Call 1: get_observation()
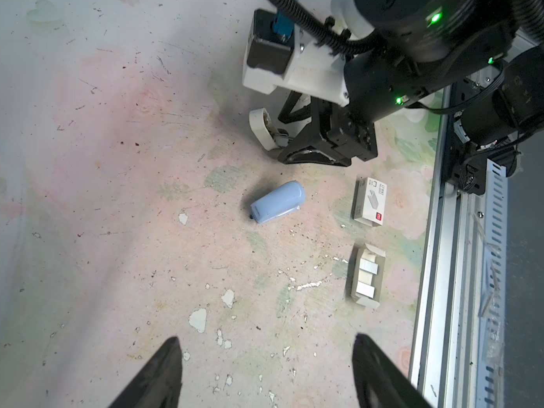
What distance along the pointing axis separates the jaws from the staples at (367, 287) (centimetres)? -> 17.0 cm
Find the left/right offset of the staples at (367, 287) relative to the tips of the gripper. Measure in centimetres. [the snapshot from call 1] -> 12.3 cm to the right
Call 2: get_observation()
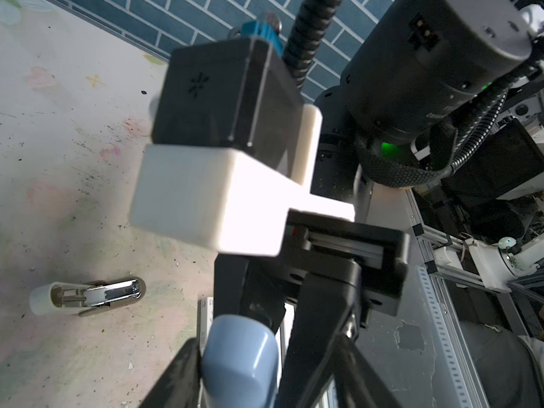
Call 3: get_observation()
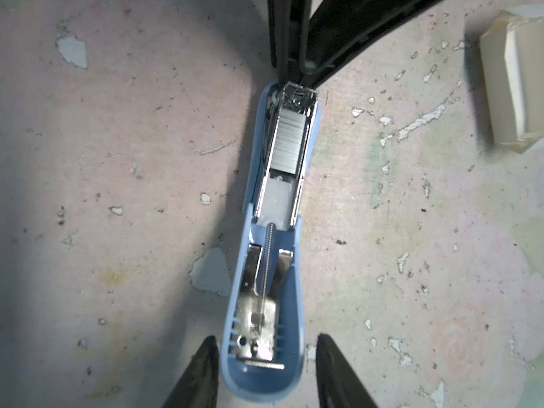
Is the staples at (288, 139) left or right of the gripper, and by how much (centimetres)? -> 1.1 cm to the right
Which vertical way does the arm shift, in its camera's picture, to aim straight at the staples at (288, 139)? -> Up
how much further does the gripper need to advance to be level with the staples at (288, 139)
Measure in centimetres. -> 4.4 cm
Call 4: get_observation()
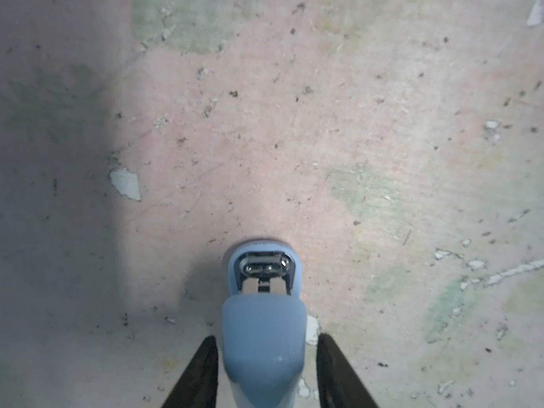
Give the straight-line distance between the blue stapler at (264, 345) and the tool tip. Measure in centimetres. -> 1.8 cm
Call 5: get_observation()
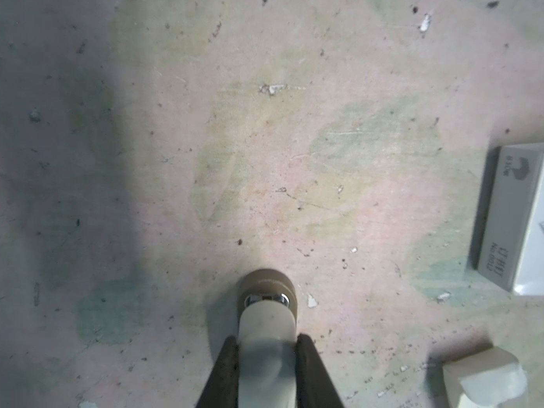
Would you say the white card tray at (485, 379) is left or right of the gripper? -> Right
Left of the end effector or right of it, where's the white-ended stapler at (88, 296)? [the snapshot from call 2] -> Left
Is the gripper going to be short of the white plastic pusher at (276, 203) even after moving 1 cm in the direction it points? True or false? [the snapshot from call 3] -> True
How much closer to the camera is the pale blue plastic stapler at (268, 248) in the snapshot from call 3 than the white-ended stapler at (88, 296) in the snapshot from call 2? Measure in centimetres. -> 16.9 cm
